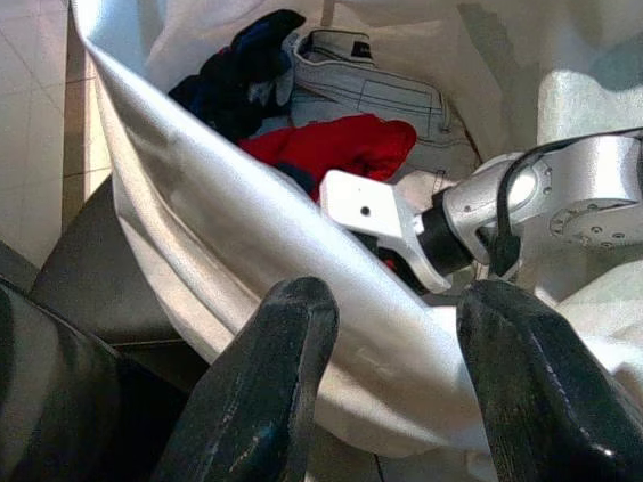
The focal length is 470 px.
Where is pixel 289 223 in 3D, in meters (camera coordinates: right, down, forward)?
(-0.009, -0.005, 0.129)

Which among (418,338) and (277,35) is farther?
(277,35)

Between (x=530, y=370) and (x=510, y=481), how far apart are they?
0.077ft

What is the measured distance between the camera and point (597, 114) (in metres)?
0.311

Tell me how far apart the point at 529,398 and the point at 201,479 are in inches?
1.82

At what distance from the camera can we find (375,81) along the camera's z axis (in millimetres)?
487

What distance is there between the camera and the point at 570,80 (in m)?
0.315

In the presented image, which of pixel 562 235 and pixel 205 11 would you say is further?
pixel 205 11

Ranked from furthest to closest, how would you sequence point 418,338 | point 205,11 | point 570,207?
point 205,11 → point 570,207 → point 418,338

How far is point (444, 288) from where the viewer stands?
0.946 feet

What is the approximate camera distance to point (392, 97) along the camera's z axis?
19.25 inches

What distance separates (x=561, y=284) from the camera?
285 mm

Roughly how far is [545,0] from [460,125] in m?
0.173

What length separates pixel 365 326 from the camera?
0.426 ft

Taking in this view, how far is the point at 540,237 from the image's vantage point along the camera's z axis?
0.857 ft

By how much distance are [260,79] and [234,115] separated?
0.044m

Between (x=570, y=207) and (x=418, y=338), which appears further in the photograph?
(x=570, y=207)

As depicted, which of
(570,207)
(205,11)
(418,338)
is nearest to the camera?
(418,338)

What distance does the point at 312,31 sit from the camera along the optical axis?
0.486 meters

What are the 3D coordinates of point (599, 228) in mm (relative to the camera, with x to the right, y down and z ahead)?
(146, -7, 239)

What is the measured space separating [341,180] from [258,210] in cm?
14.3

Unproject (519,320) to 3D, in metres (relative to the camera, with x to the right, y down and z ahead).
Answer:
(0.032, 0.013, 0.074)

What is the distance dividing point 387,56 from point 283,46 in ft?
0.348
